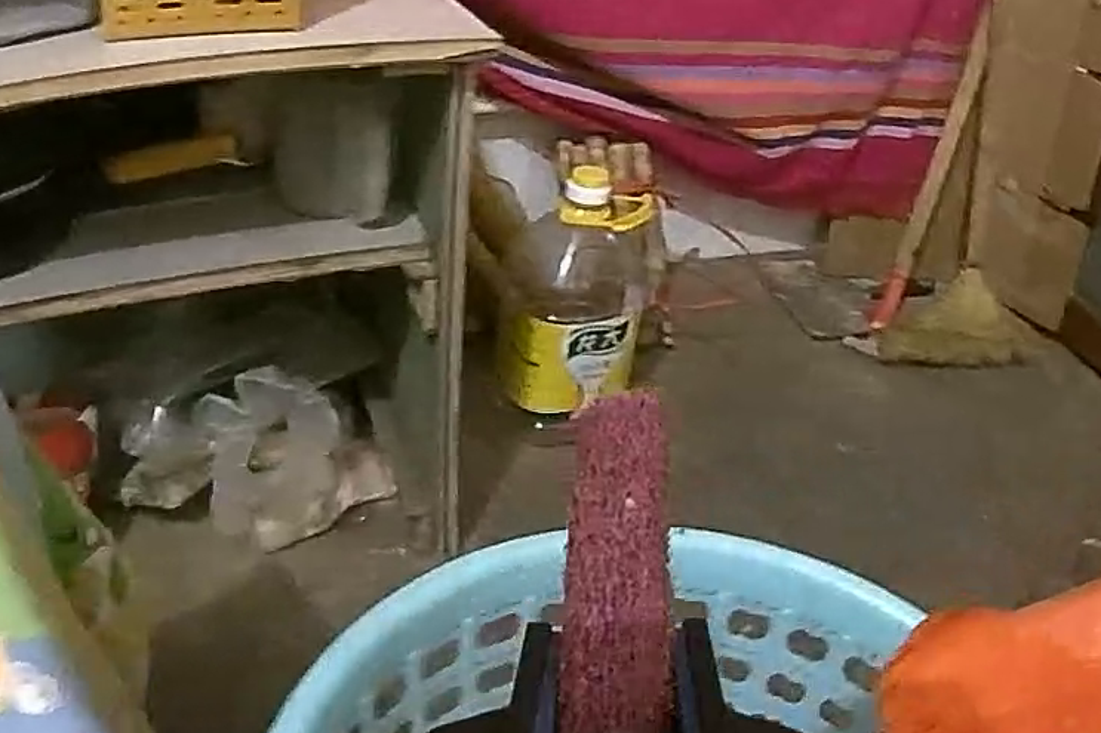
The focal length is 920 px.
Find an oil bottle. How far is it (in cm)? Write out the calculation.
Position in the image: (568, 350)
Edges: (558, 416), (594, 165)
Span in the image = √((594 - 558)² + (416 - 165)²) = 254 px
Actual span ≈ 29.6 cm
Depth = focal length × actual span / span in the image = 920 × 29.6 / 254 = 107.2 cm
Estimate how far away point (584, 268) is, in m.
1.031
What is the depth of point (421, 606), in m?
0.271
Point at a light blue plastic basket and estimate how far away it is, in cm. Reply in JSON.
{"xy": [806, 637], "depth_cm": 32.2}
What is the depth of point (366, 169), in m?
0.722
